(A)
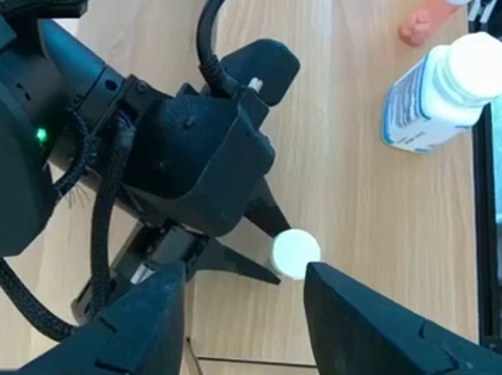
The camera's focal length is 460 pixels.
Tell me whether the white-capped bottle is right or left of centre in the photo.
right
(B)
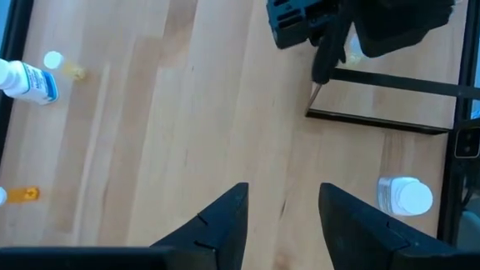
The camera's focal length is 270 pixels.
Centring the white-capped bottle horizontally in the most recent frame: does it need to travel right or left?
right
